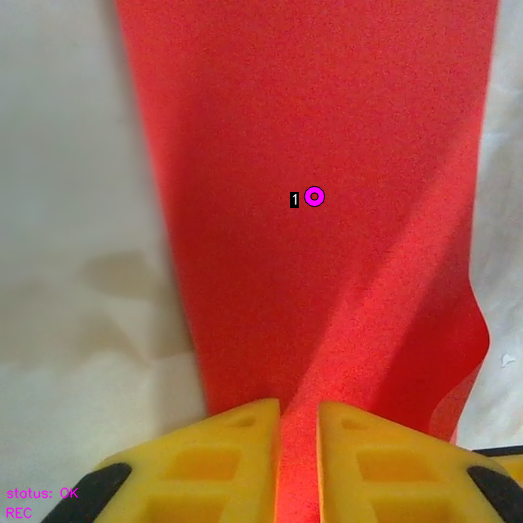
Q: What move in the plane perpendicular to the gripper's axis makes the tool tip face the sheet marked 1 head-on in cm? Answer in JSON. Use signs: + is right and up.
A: {"right_cm": 0.3, "up_cm": 4.7}
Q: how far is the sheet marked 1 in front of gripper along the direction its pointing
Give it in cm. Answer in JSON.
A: {"answer_cm": 1.3}
